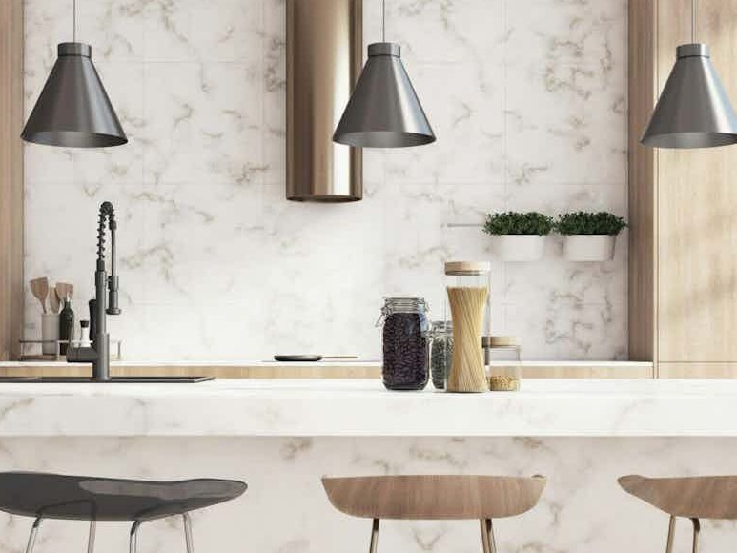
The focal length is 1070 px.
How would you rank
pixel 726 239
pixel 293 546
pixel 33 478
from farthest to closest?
pixel 726 239 → pixel 293 546 → pixel 33 478

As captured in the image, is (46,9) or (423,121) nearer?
(423,121)

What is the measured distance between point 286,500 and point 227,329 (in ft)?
7.04

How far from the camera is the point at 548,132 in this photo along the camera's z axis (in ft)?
15.4

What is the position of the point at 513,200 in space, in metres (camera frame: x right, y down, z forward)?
(0.63, -0.33, 4.69)

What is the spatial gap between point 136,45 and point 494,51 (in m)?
1.56

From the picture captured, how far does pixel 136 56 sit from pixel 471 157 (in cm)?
152

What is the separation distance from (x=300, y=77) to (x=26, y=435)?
241 centimetres

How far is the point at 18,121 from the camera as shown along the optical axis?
4.61 meters

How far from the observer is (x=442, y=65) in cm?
469

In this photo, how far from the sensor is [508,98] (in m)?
4.69

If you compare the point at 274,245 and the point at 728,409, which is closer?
the point at 728,409

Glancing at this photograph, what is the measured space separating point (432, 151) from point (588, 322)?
102 centimetres

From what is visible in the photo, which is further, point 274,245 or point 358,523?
point 274,245

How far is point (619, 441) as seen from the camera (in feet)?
8.63

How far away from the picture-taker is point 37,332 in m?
4.71

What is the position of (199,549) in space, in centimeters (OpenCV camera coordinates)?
(-41, 67, 265)

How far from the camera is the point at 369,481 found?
2.04 meters

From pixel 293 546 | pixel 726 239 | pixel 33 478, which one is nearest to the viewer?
pixel 33 478

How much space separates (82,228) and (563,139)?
213 centimetres

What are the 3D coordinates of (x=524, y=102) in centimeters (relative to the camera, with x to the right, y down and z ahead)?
(69, -76, 469)

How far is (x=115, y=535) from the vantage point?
104 inches

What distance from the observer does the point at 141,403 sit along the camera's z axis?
2374mm
